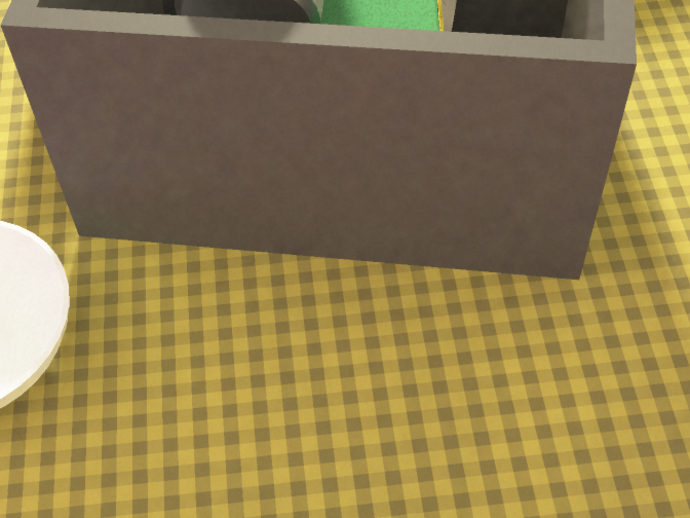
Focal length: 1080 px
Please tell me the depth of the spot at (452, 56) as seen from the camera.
498 millimetres
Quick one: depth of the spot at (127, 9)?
667 millimetres
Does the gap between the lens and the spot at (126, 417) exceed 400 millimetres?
yes
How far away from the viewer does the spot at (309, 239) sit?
628 millimetres
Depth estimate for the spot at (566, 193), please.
567 millimetres
